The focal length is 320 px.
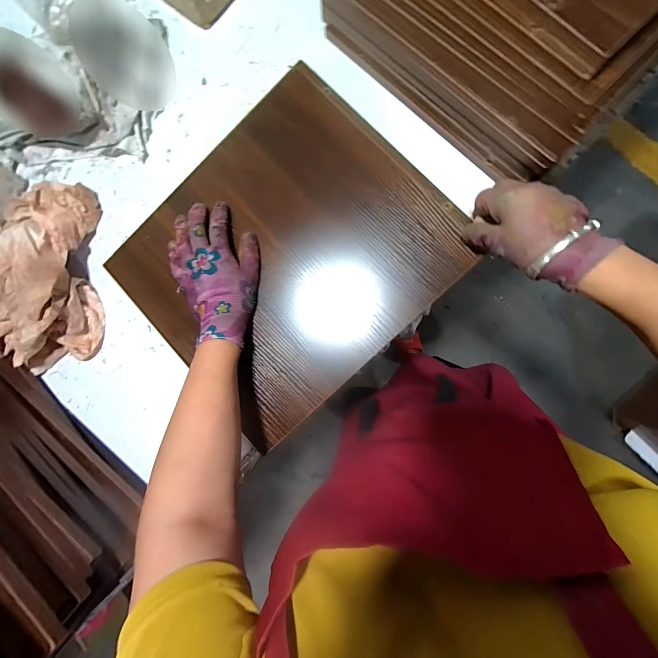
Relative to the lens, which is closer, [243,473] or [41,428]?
[41,428]

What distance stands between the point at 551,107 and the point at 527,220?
116 millimetres

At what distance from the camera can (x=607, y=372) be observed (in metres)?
1.158

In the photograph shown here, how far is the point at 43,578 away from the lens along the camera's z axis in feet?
0.917

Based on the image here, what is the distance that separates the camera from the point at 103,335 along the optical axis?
482mm

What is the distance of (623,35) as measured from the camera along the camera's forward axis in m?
0.253

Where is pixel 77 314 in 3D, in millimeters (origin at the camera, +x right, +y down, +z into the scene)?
(-357, -21, 454)

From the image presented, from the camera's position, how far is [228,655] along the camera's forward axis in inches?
7.49

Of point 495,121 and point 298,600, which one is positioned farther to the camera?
point 495,121

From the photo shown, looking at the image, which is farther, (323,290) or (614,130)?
(614,130)

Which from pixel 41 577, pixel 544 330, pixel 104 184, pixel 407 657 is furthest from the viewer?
pixel 544 330

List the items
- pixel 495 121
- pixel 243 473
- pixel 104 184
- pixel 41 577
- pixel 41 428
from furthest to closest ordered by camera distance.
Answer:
pixel 243 473, pixel 104 184, pixel 41 428, pixel 495 121, pixel 41 577

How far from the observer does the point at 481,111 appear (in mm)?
362

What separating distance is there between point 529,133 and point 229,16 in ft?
1.498

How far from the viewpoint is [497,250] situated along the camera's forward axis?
12.86 inches

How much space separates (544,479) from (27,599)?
405 millimetres

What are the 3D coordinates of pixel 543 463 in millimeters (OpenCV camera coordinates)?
(143, 89, 213)

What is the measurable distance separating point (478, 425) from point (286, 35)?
580 millimetres

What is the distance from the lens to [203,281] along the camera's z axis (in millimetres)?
397

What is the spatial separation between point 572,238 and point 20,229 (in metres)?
0.627

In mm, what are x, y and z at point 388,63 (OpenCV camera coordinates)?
(75, -337, 408)

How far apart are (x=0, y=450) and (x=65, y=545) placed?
138 millimetres

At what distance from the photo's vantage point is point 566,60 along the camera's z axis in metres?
0.269
